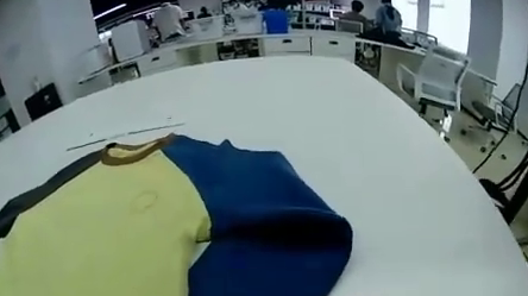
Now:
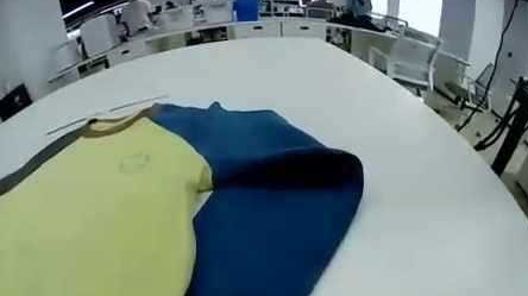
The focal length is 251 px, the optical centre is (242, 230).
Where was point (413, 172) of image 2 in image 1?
[415, 230]
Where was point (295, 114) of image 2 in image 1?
[305, 156]
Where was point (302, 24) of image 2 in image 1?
[331, 38]
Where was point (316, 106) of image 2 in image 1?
[329, 146]
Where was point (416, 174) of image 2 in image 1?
[418, 231]
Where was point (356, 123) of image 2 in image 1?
[366, 168]
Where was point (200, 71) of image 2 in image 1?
[221, 95]
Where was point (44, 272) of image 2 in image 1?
out of view
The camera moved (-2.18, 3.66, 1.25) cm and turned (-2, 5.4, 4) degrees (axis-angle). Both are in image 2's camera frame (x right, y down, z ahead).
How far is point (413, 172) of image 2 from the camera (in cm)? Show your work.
In image 1: (415, 230)
Lens distortion: too large to triangulate
Depth by eye ≈ 19.1 cm
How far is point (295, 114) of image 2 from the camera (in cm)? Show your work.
In image 1: (305, 156)
Lens distortion: too large to triangulate
Depth by eye ≈ 26.9 cm
